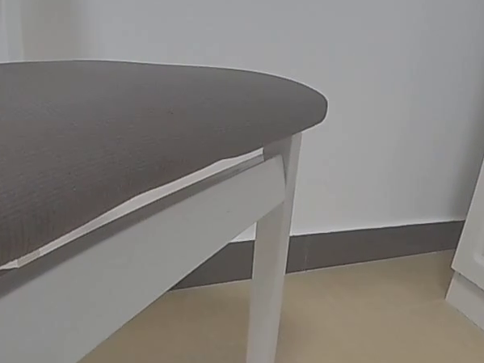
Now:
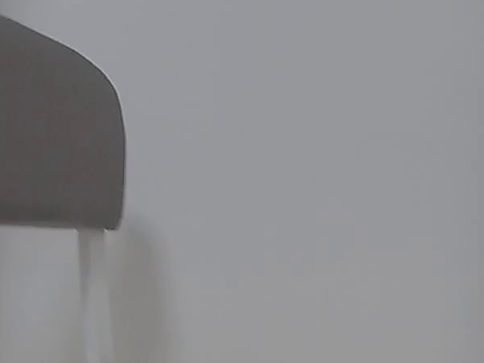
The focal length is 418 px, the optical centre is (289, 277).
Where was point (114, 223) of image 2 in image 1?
out of view
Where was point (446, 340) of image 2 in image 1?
[371, 105]
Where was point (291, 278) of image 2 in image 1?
[212, 18]
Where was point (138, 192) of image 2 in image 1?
out of view
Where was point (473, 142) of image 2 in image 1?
out of view
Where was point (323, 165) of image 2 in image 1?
out of view
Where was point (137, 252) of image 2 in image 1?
out of view
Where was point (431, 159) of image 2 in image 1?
out of view
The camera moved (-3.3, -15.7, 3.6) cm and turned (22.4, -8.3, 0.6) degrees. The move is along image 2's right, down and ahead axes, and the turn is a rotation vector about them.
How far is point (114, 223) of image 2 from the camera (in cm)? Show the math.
Match in image 1: out of view, so can't triangulate
Depth ≈ 46.6 cm
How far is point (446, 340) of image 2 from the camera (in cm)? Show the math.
Match in image 1: (371, 105)
Lens distortion: too large to triangulate
Depth ≈ 83.4 cm
